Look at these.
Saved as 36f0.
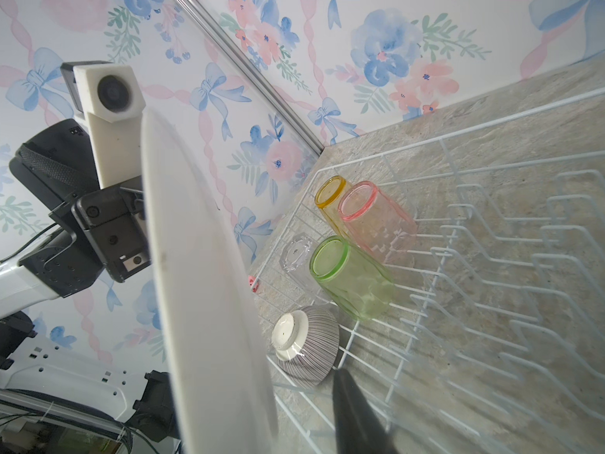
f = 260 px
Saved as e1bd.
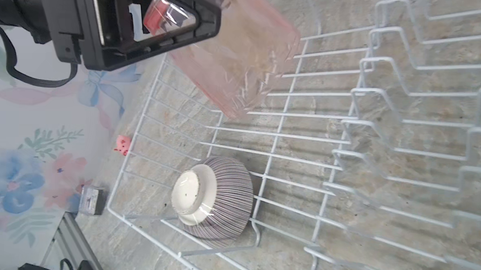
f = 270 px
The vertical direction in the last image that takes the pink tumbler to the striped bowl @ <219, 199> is down.
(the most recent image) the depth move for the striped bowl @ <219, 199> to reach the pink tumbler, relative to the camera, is closer
